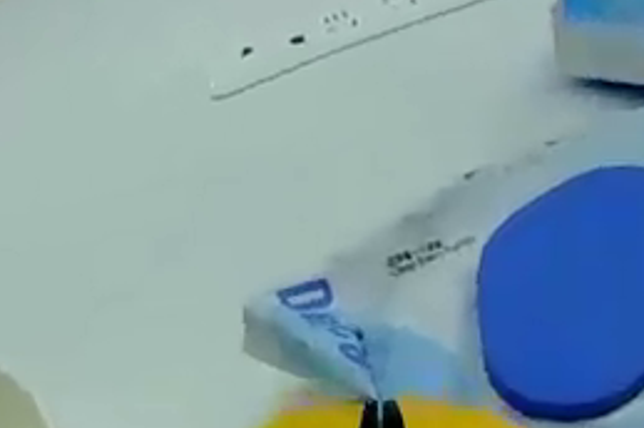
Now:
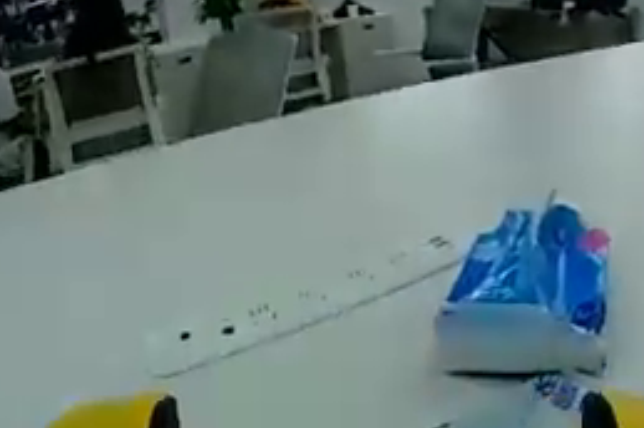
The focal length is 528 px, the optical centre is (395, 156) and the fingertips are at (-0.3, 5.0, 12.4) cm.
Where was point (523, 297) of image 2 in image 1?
out of view
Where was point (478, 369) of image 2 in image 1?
[603, 78]
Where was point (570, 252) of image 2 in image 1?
out of view
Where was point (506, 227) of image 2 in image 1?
out of view
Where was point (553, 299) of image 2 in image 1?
out of view
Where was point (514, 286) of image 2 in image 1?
out of view
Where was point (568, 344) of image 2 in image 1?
out of view
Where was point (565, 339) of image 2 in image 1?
out of view
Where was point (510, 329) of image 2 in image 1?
out of view
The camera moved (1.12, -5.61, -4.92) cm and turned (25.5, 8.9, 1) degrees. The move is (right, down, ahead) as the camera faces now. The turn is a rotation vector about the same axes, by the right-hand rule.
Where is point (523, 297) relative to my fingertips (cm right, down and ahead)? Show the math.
In image 1: out of view, so can't triangulate
Depth by eye: about 28.0 cm
Right of the camera: about 7.1 cm
Down from the camera: about 7.8 cm
Offset = (right, down, depth) - fingertips = (7.1, 7.8, 28.0) - (-0.3, 5.0, 12.4) = (7.4, 2.8, 15.6) cm
Is that point where the fingertips would close? no
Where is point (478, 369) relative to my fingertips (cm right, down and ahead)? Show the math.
In image 1: (603, 78)
Lens distortion: too large to triangulate
Depth by eye: about 29.6 cm
Right of the camera: about 5.0 cm
Down from the camera: about 12.8 cm
Offset = (right, down, depth) - fingertips = (5.0, 12.8, 29.6) - (-0.3, 5.0, 12.4) = (5.3, 7.8, 17.2) cm
Is that point where the fingertips would close? no
